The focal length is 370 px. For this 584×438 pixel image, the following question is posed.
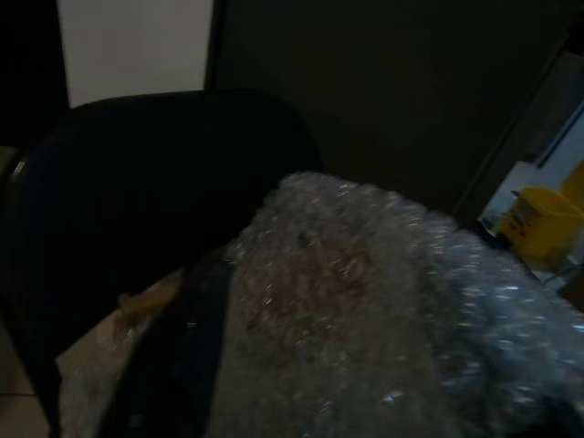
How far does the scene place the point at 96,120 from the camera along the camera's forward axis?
33.2 cm

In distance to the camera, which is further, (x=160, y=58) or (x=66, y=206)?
(x=160, y=58)

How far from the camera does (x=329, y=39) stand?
541 mm

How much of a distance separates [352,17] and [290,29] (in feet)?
0.294

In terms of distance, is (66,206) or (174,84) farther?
(174,84)

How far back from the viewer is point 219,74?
55.1 centimetres

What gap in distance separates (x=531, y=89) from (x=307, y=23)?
38.8 centimetres

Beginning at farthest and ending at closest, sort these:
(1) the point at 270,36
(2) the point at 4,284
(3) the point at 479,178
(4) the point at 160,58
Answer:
(3) the point at 479,178 > (1) the point at 270,36 > (4) the point at 160,58 > (2) the point at 4,284

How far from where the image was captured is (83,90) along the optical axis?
1.407ft

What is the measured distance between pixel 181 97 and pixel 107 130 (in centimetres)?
9.5

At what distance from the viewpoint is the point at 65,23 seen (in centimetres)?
39.3

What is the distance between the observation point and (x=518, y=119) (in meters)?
0.638

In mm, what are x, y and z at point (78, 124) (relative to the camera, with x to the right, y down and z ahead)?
(-188, -80, 321)

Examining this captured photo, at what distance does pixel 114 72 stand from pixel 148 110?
97 mm

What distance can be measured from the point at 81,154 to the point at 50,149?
2.3cm

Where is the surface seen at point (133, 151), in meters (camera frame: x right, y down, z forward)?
(-0.157, -0.063, 0.358)

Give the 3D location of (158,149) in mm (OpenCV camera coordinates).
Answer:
(-140, -69, 378)

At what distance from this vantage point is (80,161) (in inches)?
12.60

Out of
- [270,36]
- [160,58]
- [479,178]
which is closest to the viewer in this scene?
[160,58]

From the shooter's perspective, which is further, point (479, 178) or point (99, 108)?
point (479, 178)

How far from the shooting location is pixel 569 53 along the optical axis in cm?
58.4

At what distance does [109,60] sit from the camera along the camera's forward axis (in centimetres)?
41.6

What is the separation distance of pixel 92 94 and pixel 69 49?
0.049 m
